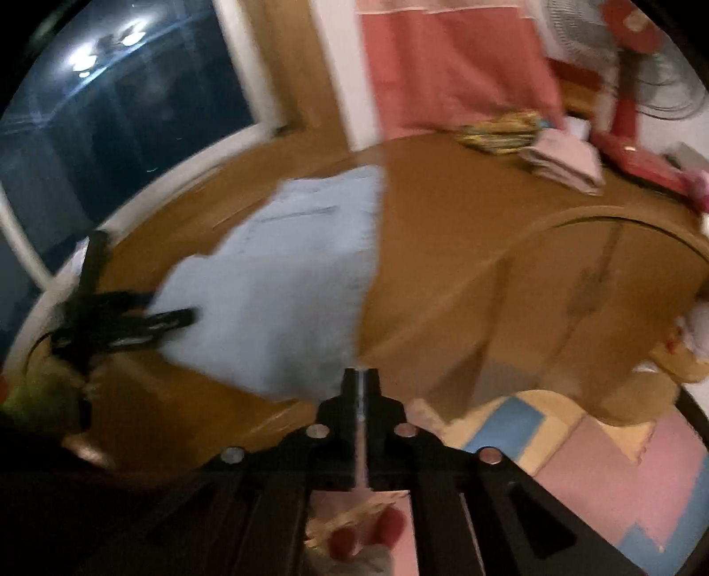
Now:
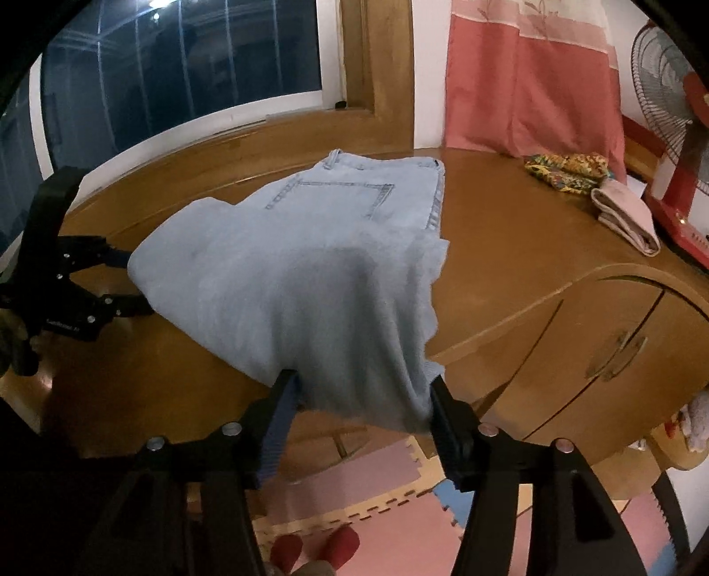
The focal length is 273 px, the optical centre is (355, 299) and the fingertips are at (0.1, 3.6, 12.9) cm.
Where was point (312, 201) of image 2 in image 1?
[274, 237]
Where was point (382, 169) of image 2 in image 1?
[327, 189]
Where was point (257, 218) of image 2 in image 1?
[233, 265]
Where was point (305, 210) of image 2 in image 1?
[270, 247]
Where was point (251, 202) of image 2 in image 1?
[225, 250]
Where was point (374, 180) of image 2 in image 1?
[321, 204]
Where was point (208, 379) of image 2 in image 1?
[230, 400]
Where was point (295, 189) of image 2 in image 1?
[259, 228]
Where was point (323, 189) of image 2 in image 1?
[281, 223]
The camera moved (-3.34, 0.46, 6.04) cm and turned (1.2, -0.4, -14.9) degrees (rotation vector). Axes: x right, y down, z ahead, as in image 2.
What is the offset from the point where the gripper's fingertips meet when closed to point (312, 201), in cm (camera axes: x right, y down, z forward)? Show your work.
In image 1: (274, 237)
Lens distortion: small
Without the rotation = (274, 237) rotated by (-1.2, 0.4, 14.9) degrees = (294, 225)
Disparity in y = 225 − 201 = 24 px
Pixels from centre = 225 − 299 = -74 px
Depth = (focal length × move down − pixels from centre × move ahead) / disparity = (273 × 0.46 − (-74) × 6.04) / 24 = (125.58 − (-446.96)) / 24 = 572.54 / 24 = 23.9 cm
Right of the camera ≈ -4.0 cm
Down from the camera ≈ -9.1 cm
Offset = (right, down, depth) − fingertips = (-4.0, -9.1, 23.9) − (0.1, 3.6, 12.9) = (-4.1, -12.7, 11.0) cm
Between the fingers? no
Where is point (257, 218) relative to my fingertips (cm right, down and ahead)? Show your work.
In image 1: (233, 265)
Lens distortion: small
Without the rotation = (233, 265) rotated by (-1.2, 0.4, 14.9) degrees = (248, 241)
Disparity in y = 241 − 218 = 23 px
Pixels from centre = 241 − 299 = -58 px
Depth = (focal length × move down − pixels from centre × move ahead) / disparity = (273 × 0.46 − (-58) × 6.04) / 23 = (125.58 − (-350.32)) / 23 = 475.9 / 23 = 20.7 cm
Right of the camera ≈ -8.1 cm
Down from the camera ≈ -6.6 cm
Offset = (right, down, depth) − fingertips = (-8.1, -6.6, 20.7) − (0.1, 3.6, 12.9) = (-8.2, -10.2, 7.8) cm
Between the fingers? no
